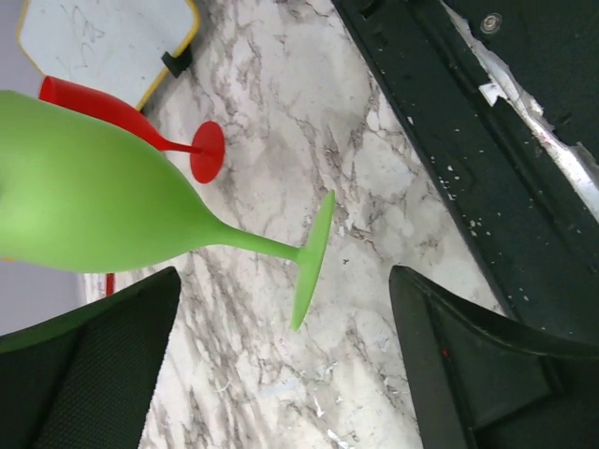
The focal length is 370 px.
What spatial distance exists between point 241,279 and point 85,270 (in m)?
0.221

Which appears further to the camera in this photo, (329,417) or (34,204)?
(329,417)

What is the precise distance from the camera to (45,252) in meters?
0.159

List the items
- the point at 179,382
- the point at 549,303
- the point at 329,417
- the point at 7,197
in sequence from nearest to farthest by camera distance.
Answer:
the point at 7,197, the point at 549,303, the point at 329,417, the point at 179,382

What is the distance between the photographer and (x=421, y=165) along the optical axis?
0.257 metres

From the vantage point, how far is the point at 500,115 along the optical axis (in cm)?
22.3

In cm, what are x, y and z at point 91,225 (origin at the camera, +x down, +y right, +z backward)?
(-0.2, -9.2, -15.7)

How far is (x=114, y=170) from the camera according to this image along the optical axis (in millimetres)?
159

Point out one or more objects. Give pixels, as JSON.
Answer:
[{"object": "red glass", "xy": [104, 106]}, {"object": "green wine glass", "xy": [313, 256]}]

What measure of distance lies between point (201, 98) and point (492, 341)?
45.2cm

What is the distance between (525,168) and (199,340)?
14.98 inches

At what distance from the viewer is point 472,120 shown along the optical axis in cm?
23.5

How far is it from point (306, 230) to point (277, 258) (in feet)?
0.151

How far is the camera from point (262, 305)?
0.364 meters

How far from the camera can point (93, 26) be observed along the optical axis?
0.483 meters

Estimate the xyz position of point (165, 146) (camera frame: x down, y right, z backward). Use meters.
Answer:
(-0.090, -0.149, -0.396)

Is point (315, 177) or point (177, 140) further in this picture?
point (177, 140)

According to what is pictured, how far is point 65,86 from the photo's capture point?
1.020 ft
